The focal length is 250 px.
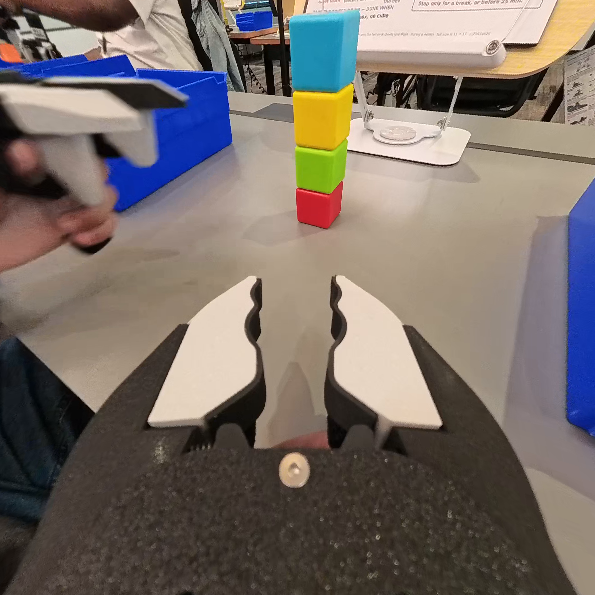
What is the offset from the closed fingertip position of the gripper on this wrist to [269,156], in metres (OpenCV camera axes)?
(-0.049, -0.237, 0.295)

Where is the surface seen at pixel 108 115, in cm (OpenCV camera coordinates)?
(-9.6, -9.2, 12.6)

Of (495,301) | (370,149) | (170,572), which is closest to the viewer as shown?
(170,572)

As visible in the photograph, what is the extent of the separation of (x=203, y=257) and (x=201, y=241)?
1.17 inches

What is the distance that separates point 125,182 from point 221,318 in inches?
13.66

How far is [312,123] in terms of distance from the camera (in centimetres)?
22.0

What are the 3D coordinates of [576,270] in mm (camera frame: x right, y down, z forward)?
(243, -24, 217)

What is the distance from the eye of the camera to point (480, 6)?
0.884 feet

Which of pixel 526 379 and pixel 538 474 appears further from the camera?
pixel 526 379

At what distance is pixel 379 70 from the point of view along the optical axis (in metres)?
0.333

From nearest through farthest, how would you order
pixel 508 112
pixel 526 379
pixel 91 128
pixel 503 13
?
pixel 91 128 < pixel 526 379 < pixel 503 13 < pixel 508 112

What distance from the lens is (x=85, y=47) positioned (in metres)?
3.350

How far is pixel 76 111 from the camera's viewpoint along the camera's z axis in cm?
12.3

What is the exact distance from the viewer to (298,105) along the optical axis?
0.708 ft

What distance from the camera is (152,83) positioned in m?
0.175

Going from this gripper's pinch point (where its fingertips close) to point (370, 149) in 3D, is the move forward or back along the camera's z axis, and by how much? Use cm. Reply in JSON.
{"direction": "forward", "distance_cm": 28.3}

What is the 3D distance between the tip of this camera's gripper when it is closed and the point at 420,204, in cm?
25.9

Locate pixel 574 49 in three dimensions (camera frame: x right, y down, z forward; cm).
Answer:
(233.2, -209.1, 210.5)

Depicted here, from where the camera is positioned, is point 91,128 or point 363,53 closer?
point 91,128

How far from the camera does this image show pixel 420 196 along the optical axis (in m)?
0.330

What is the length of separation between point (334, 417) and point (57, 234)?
0.859ft

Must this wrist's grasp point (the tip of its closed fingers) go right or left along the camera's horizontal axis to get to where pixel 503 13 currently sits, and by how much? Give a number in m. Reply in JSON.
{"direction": "right", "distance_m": 0.218}

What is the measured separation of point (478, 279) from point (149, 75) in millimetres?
646

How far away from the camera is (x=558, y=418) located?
0.513ft

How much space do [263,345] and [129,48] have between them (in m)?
1.455

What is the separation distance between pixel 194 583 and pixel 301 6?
543 mm

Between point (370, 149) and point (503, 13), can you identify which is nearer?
point (503, 13)
